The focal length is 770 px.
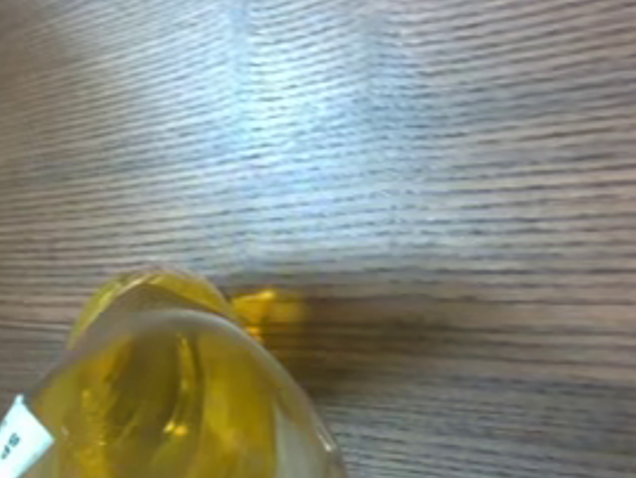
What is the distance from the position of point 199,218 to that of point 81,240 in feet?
0.157

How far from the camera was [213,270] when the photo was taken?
0.206m

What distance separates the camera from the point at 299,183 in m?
0.192

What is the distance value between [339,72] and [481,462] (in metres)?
0.093

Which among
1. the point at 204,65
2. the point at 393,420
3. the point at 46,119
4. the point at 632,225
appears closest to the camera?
the point at 632,225

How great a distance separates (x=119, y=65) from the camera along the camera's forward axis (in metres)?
0.222

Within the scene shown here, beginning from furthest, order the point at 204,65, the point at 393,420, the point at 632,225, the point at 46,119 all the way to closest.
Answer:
the point at 46,119, the point at 204,65, the point at 393,420, the point at 632,225

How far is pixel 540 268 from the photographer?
0.165 metres

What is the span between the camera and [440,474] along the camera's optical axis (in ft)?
0.577

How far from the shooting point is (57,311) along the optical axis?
239 millimetres

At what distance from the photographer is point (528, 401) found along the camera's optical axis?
0.166 metres

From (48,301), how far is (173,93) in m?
0.083

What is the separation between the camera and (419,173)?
0.580 feet

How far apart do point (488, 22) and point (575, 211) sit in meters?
0.043

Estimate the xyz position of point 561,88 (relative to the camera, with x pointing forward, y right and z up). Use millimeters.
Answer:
(162, 46, 29)

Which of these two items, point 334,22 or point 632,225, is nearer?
point 632,225

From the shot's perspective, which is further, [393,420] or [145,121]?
[145,121]

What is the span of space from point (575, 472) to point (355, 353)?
0.052 m

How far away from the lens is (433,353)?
17.6 cm

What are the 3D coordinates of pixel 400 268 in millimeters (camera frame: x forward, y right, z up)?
(180, 18, -7)

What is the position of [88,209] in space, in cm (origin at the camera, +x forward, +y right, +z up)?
(23.0, -7.1, 0.9)

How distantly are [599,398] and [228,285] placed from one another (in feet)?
0.301
